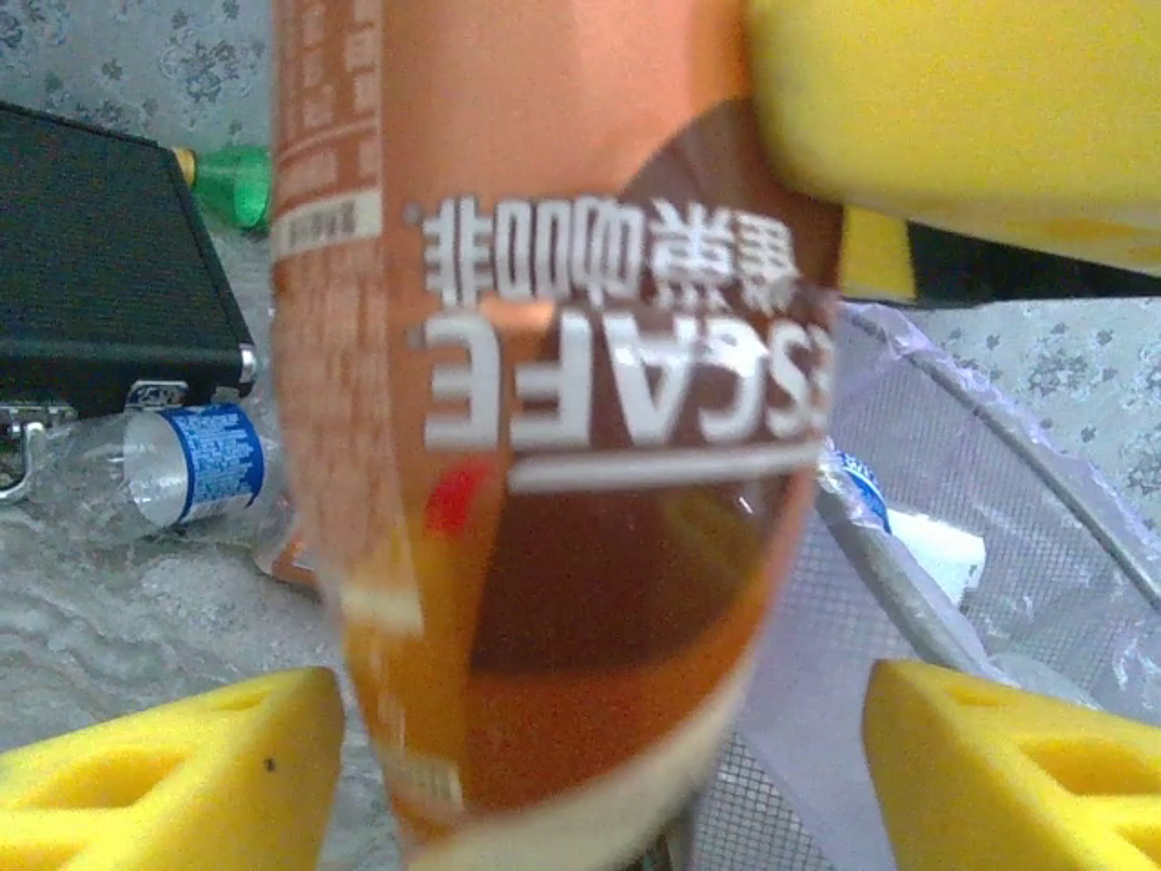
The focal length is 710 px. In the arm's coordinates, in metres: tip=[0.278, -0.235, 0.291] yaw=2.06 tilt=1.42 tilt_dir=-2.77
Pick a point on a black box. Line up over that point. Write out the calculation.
Black box: pixel (109, 253)
Spot straight below the gripper: (599, 704)
Error right in the image ≈ -0.179 m
Error up in the image ≈ 0.306 m
Image right, in the arm's axes = (cos(yaw), sin(yaw)) = (cos(2.06), sin(2.06)) = (-0.470, 0.883)
Image up, in the arm's axes = (-sin(yaw), cos(yaw)) = (-0.883, -0.470)
Move = error right × image right + error up × image up = -0.179 × (-0.470, 0.883) + 0.306 × (-0.883, -0.470) = (-0.186, -0.302) m
Target = tip + move = (0.278, -0.235) + (-0.186, -0.302) = (0.092, -0.537) m
Length of the move = √((-0.186)² + (-0.302)²) = 0.355 m
Already lined up (within 0.02 m)? 0.355 ≥ 0.02, so no
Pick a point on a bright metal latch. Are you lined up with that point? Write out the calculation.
Bright metal latch: pixel (19, 441)
Spot straight below the gripper: (599, 704)
Error right in the image ≈ -0.156 m
Error up in the image ≈ 0.207 m
Image right, in the arm's axes = (cos(yaw), sin(yaw)) = (cos(2.06), sin(2.06)) = (-0.470, 0.883)
Image up, in the arm's axes = (-sin(yaw), cos(yaw)) = (-0.883, -0.470)
Move = error right × image right + error up × image up = -0.156 × (-0.470, 0.883) + 0.207 × (-0.883, -0.470) = (-0.109, -0.235) m
Target = tip + move = (0.278, -0.235) + (-0.109, -0.235) = (0.169, -0.470) m
Length of the move = √((-0.109)² + (-0.235)²) = 0.259 m
Lined up (within 0.02 m)? 0.259 ≥ 0.02, so no
